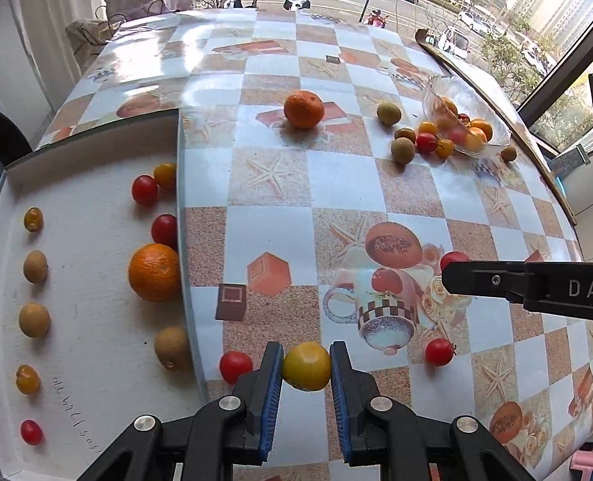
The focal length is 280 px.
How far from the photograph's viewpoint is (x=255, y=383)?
8.4cm

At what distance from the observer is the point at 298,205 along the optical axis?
0.725ft

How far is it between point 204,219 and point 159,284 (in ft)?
0.227

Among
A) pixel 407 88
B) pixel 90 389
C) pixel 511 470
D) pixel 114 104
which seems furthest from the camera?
pixel 407 88

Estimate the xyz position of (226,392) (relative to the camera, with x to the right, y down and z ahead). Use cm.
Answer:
(-4.6, 9.5, 15.6)

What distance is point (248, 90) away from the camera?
27.7cm

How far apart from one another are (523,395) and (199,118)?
422 mm

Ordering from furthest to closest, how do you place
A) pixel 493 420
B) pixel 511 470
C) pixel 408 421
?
1. pixel 493 420
2. pixel 408 421
3. pixel 511 470

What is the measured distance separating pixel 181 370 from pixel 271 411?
0.350 feet

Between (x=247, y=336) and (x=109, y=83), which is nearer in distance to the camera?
(x=247, y=336)

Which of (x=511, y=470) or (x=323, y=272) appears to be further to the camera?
(x=323, y=272)

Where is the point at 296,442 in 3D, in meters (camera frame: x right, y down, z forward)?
(-0.001, 0.129, 0.147)

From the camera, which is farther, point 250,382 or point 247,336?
point 247,336

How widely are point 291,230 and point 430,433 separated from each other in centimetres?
16.9

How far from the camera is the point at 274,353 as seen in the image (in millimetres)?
103

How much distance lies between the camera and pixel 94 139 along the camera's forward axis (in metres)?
0.198

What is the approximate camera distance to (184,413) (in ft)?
0.465

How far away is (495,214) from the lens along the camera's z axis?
261mm

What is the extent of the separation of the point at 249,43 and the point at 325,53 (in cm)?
10.8

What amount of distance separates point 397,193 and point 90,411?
305 mm

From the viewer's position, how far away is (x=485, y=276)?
0.117 metres

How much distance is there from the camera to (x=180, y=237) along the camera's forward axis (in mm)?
159

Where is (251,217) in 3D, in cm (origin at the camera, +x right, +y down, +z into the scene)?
(-3.4, -1.8, 21.0)
